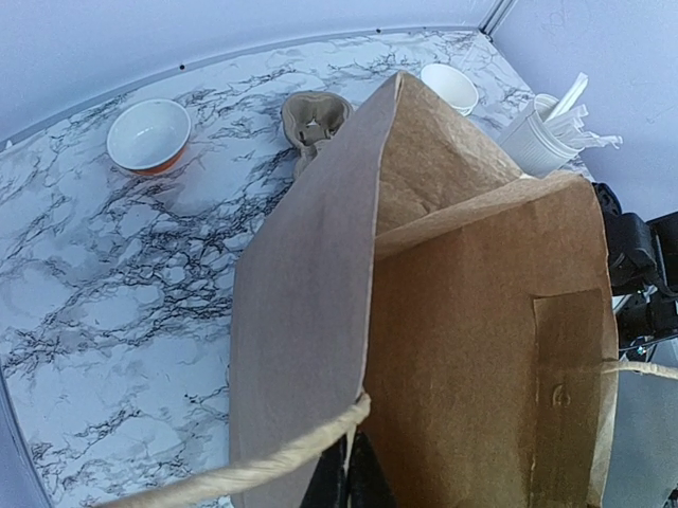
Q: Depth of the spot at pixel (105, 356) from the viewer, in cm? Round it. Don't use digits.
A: Thirty-six centimetres
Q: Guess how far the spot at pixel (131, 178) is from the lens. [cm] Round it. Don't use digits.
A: Forty-three centimetres
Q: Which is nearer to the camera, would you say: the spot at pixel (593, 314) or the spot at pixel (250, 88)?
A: The spot at pixel (593, 314)
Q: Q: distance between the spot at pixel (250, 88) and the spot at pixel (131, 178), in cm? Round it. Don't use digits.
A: Twenty-four centimetres
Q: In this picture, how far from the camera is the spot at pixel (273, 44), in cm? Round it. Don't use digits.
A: Fifty-six centimetres
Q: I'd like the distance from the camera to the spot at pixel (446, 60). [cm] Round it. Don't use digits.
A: Sixty-five centimetres
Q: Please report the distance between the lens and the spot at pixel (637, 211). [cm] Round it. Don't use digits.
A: Sixty-two centimetres
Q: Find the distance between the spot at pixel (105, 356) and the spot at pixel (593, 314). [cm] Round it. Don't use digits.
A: Forty-seven centimetres
